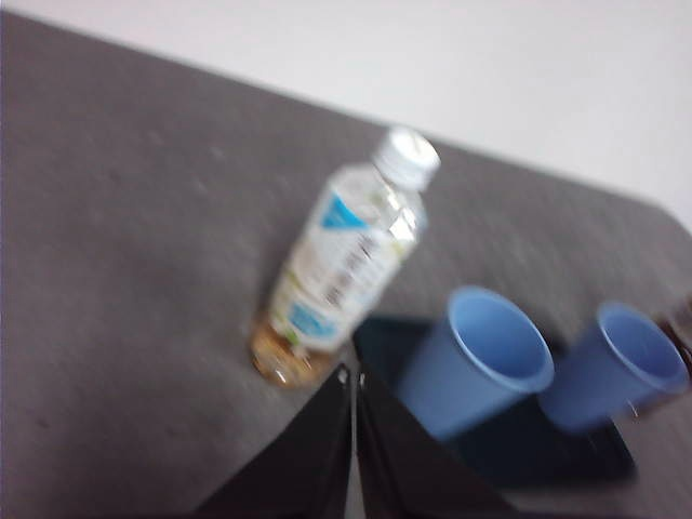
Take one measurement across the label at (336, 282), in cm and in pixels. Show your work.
Physical size ≈ 6.4 cm
Edges: (291, 254), (373, 305)
Apparent size = √((373 - 291)² + (305 - 254)²) = 97 px
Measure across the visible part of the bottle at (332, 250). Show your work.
Physical size ≈ 6.1 cm
Edges: (302, 234), (389, 280)
Apparent size = √((389 - 302)² + (280 - 234)²) = 98 px
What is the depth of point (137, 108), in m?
0.544
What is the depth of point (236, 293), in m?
0.419
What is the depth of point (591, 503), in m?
0.422
